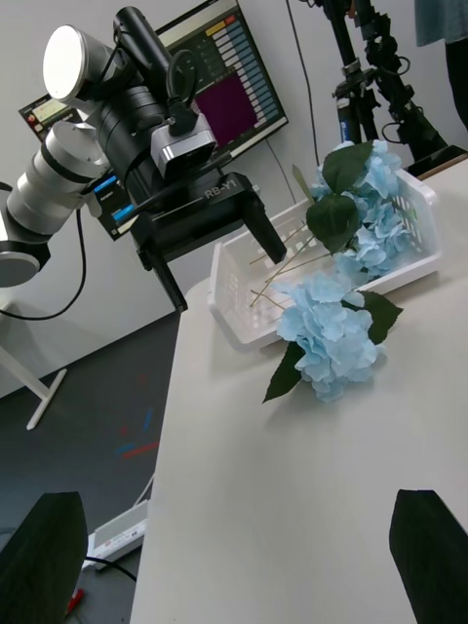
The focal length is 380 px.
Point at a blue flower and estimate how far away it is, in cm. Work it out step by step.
Location: (335, 345)
Endpoints: (300, 345), (367, 311)
Size in pixels = √((367 − 300)² + (345 − 311)²) = 75 px
Physical size ≈ 8.6 cm
Distance from the camera = focal length × physical size ÷ size in pixels = 380 × 8.6 ÷ 75 = 43.6 cm
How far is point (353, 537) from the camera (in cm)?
35.6
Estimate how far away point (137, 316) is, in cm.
289.1
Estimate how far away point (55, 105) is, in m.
1.727
